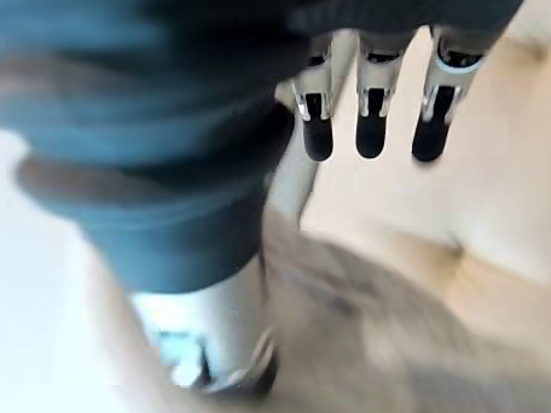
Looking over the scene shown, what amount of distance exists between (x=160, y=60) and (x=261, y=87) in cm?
2.2

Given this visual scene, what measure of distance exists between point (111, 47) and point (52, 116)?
0.014 metres

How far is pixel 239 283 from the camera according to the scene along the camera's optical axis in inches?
3.89

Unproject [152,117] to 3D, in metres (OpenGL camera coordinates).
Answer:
(-0.016, 0.011, -0.051)

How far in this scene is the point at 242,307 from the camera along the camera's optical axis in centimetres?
10.2

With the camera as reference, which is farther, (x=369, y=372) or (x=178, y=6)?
(x=369, y=372)

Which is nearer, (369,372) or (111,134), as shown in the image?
(111,134)

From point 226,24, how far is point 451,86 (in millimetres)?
114

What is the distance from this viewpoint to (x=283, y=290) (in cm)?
10.5

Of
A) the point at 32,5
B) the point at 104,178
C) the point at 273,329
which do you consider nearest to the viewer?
the point at 32,5

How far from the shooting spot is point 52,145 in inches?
2.26

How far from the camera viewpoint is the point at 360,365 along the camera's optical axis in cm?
10.7

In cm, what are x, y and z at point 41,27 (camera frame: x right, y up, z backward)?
(-2.4, 1.8, -4.2)

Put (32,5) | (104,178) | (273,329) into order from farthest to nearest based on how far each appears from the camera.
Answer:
(273,329)
(104,178)
(32,5)

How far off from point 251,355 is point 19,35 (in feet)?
0.292

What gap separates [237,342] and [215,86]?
7.2cm

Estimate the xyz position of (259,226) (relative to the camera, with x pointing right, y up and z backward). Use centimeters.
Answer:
(-0.4, -0.5, -9.4)

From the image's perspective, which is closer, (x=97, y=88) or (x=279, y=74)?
(x=97, y=88)

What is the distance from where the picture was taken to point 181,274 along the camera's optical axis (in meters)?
0.083

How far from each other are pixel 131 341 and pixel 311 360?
0.162ft

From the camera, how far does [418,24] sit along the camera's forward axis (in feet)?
0.209

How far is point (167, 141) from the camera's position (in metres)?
0.056

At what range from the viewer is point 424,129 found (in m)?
0.162
